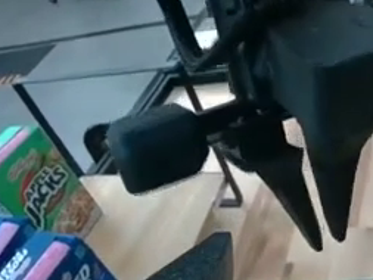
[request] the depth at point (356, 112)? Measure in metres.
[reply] 0.161 m
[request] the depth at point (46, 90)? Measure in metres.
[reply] 3.184 m
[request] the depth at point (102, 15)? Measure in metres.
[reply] 3.901 m
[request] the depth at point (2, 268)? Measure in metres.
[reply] 0.327 m
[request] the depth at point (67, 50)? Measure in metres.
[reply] 3.569 m
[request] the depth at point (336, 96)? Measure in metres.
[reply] 0.158 m
